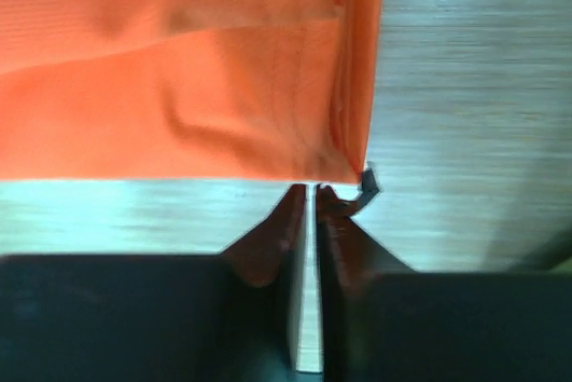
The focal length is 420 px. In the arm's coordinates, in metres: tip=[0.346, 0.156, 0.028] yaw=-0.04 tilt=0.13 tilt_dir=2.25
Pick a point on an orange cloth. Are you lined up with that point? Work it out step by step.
Orange cloth: at (176, 28)
Where the gripper would land: (313, 158)
Error right in the image ≈ -0.033 m
Error up in the image ≈ 0.064 m
Image right, in the arm's axes = (cos(yaw), sin(yaw)) = (cos(-0.04), sin(-0.04)) = (0.999, -0.040)
Image up, in the arm's axes = (-sin(yaw), cos(yaw)) = (0.040, 0.999)
Move = error right × image right + error up × image up = -0.033 × (0.999, -0.040) + 0.064 × (0.040, 0.999) = (-0.030, 0.065) m
New position = tip + move = (0.346, 0.156) + (-0.030, 0.065) = (0.316, 0.221) m
Length of the move = √((-0.030)² + 0.065²) = 0.072 m
Lined up (within 0.02 m)? 0.072 ≥ 0.02, so no
